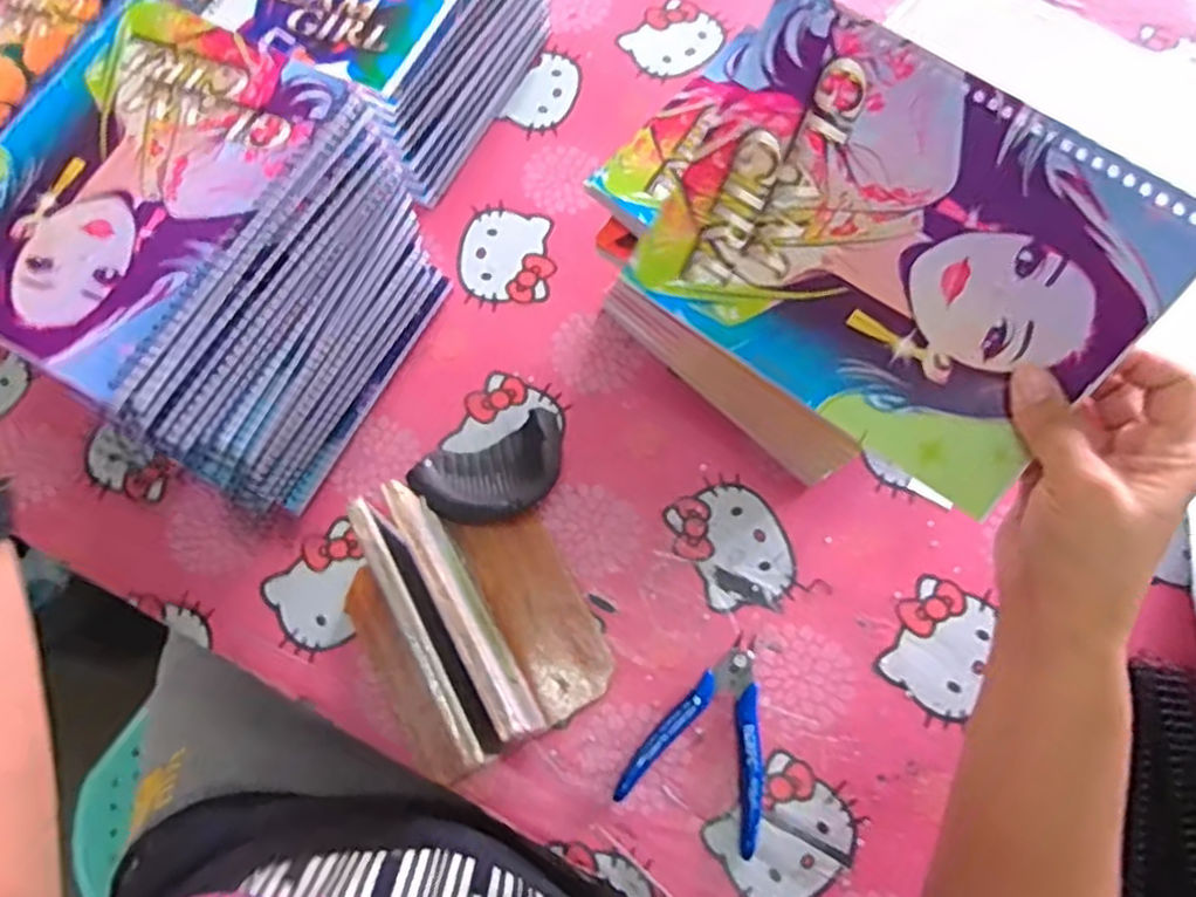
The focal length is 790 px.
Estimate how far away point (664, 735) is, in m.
0.48
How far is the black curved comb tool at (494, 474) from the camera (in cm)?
53.1
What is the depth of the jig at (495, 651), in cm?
45.6
